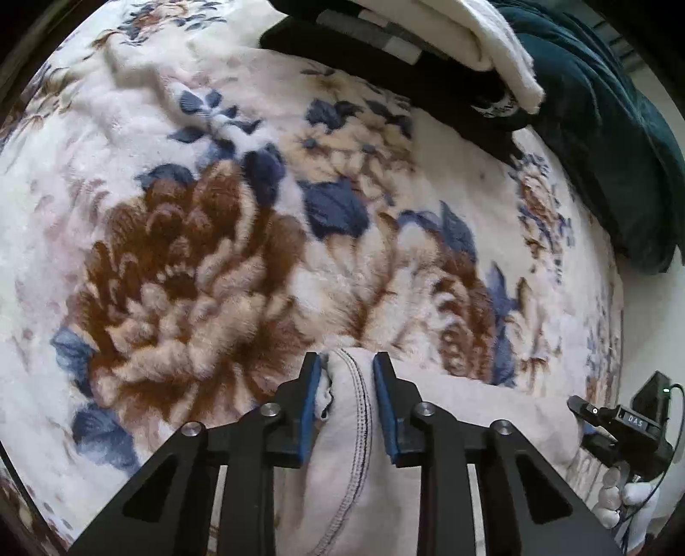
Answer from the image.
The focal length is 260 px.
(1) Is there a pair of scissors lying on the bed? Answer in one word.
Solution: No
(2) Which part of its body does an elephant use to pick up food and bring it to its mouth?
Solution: An elephant uses its trunk to pick up food.
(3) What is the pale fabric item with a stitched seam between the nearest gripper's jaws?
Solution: A light-coloured garment
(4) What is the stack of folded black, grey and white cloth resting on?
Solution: The stack is resting on the blanket with the flower pattern.
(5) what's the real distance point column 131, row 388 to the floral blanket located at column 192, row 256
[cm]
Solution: 7.6 centimetres.
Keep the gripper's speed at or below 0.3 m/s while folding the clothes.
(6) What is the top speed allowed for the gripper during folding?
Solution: 0.3 m/s
